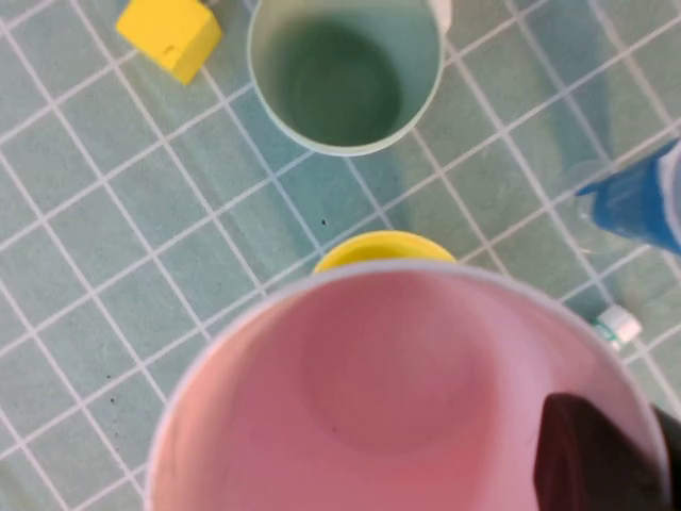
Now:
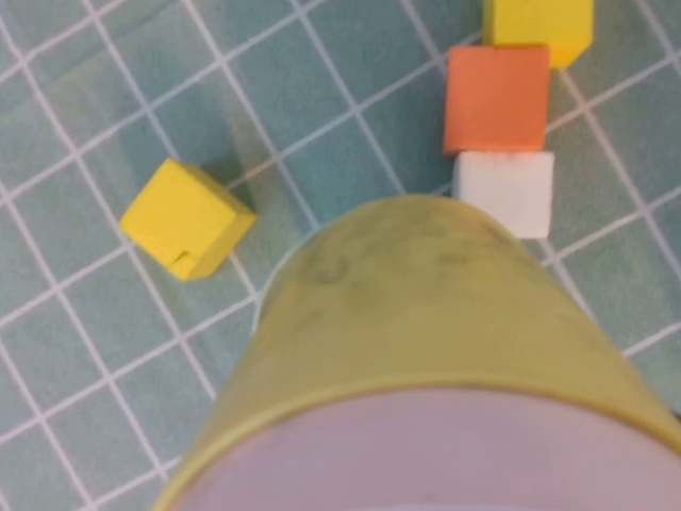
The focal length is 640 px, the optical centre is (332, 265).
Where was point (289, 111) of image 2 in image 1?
out of view
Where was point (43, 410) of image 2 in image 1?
[44, 212]
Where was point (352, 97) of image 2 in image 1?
out of view
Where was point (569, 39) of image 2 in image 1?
out of view
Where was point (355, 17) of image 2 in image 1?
out of view
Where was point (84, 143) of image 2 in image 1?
out of view
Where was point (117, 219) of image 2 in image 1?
[103, 42]
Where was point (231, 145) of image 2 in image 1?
out of view
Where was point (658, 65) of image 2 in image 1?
out of view
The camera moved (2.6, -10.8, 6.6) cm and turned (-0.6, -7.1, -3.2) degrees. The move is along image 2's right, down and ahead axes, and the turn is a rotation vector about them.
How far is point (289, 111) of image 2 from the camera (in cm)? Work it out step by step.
Match in image 1: out of view, so can't triangulate
Depth ≈ 28.1 cm
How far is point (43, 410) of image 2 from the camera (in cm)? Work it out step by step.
Match in image 1: (44, 212)
Lens distortion: small
Without the rotation = (44, 212) rotated by (0.6, 7.1, 3.2) degrees = (138, 195)
Shift in y = 195 - 410 = -215 px
Pixels from centre = 195 - 265 = -70 px
Depth = (focal length × move down - pixels from centre × move ahead) / shift = (640 × (-10.8) - (-70) × 6.6) / (-215) = (-6912 - (-462)) / (-215) = -6450 / (-215) = 30.0 cm
